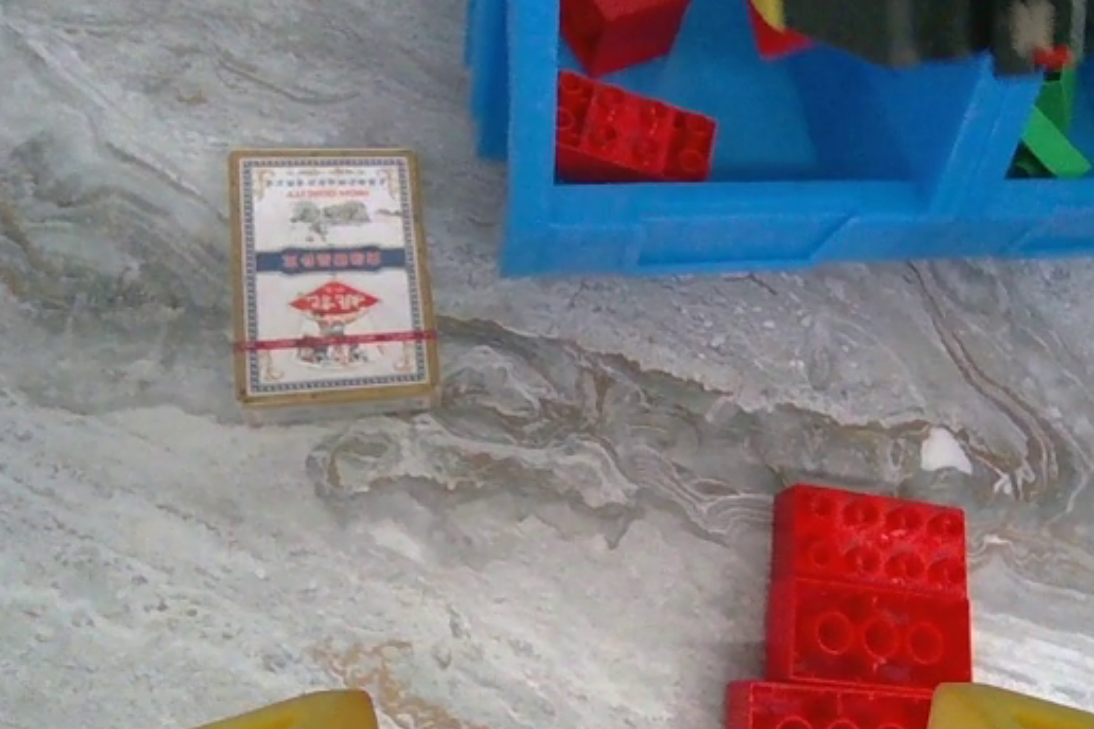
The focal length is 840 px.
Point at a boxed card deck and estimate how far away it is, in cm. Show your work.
Position in the image: (333, 278)
Edges: (236, 281), (427, 277)
Apparent size = sqrt((427 - 236)^2 + (281 - 277)^2) = 191 px
Actual size ≈ 5.7 cm
Distance from the camera = focal length * actual size / apparent size = 840 * 5.7 / 191 = 25.1 cm
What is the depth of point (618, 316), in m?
0.301
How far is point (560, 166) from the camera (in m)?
0.294
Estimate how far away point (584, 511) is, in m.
0.276
